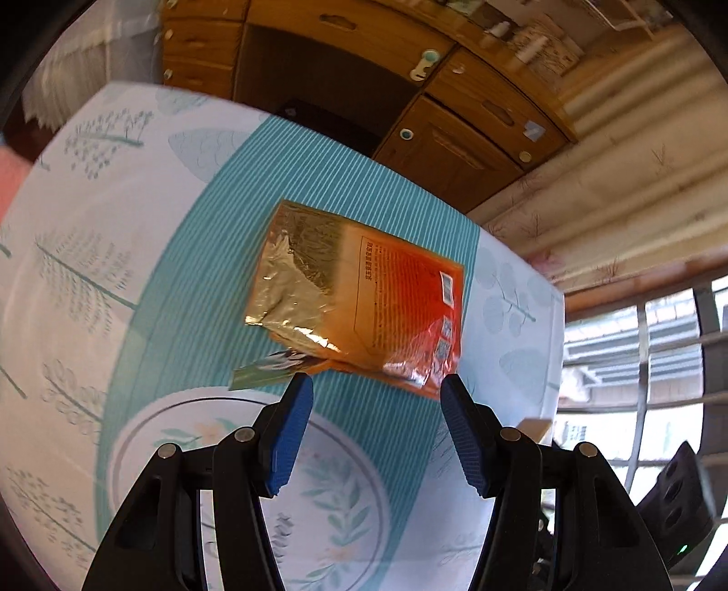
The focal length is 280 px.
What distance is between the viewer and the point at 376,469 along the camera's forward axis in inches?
6.71

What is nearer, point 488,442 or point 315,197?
point 488,442

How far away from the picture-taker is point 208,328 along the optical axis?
148 millimetres

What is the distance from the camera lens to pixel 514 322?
0.839 ft

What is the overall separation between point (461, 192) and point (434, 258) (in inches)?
25.27

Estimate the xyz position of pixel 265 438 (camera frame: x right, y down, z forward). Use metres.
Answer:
(-0.033, 0.039, 0.075)

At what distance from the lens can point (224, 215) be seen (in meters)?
0.165

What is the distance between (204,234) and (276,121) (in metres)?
0.126

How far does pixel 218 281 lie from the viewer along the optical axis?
0.512 ft

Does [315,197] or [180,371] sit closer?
[180,371]

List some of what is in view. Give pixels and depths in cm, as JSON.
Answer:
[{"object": "packet", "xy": [360, 300], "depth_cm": 16.2}]

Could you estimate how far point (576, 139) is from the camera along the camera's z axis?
0.427 meters

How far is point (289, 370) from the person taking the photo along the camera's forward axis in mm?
162

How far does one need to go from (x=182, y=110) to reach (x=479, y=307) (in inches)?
13.21

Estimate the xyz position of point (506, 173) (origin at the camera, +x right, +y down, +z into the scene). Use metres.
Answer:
(0.350, -0.364, 0.616)

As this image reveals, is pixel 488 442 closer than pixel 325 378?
Yes

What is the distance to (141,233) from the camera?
137mm

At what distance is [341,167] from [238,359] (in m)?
0.169
